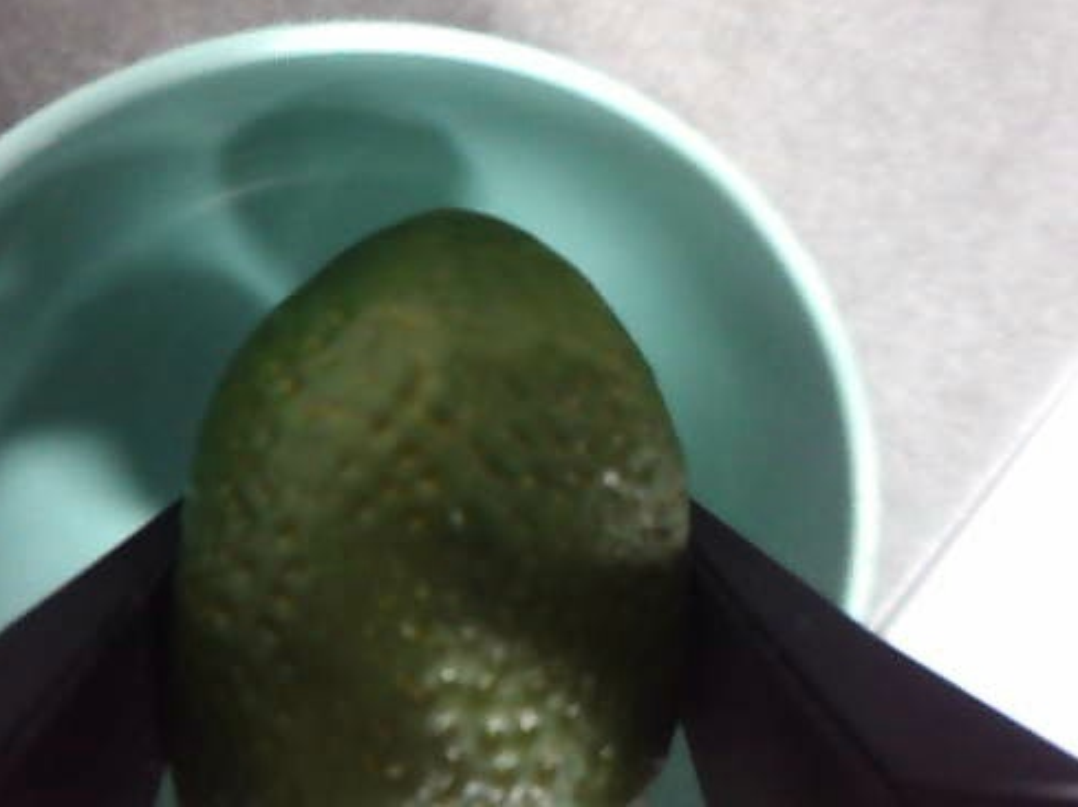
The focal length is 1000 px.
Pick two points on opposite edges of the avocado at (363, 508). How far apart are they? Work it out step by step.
True size ≈ 4.7 cm
Edges: (186, 508), (686, 508)
Size in the image = 686 − 186 = 500 px
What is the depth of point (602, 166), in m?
0.131
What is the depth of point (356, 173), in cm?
14.1
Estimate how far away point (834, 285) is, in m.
0.179
